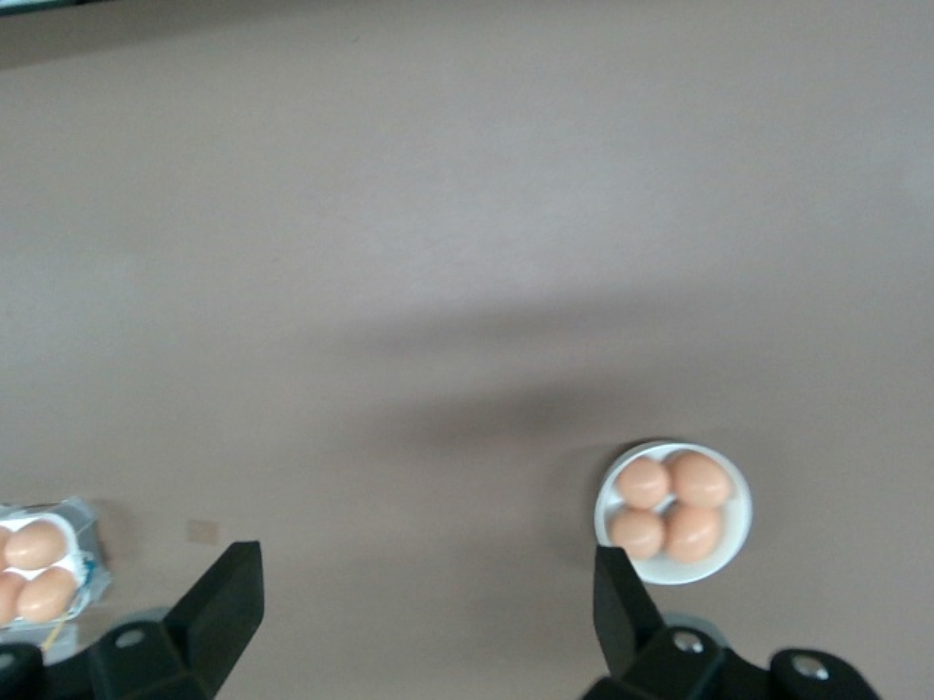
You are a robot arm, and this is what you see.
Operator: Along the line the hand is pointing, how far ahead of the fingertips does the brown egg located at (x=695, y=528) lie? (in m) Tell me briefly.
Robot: Approximately 0.272 metres.
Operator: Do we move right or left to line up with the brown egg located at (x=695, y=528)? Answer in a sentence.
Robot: It's right for the brown egg located at (x=695, y=528).
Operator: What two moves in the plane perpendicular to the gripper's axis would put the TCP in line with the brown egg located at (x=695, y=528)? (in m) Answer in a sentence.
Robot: Go 0.193 metres to the right and 0.114 metres down.
